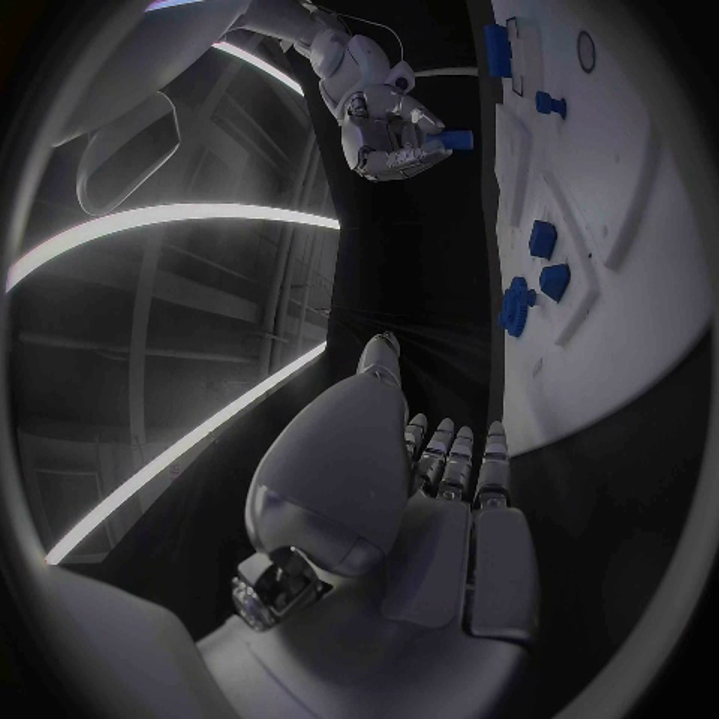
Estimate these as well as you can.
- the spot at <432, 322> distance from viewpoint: 48 in
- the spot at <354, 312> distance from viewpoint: 59 in
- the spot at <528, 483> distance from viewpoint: 5 in
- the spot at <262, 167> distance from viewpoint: 75 in
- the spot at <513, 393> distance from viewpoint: 8 in
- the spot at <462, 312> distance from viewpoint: 44 in
